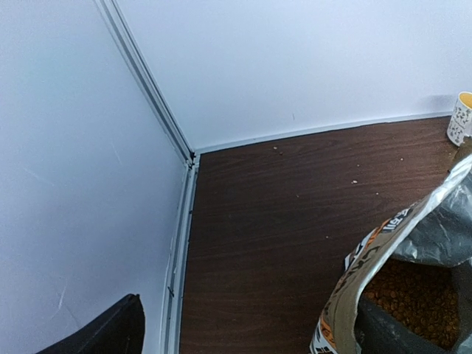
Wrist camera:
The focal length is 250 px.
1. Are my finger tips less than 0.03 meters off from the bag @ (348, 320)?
no
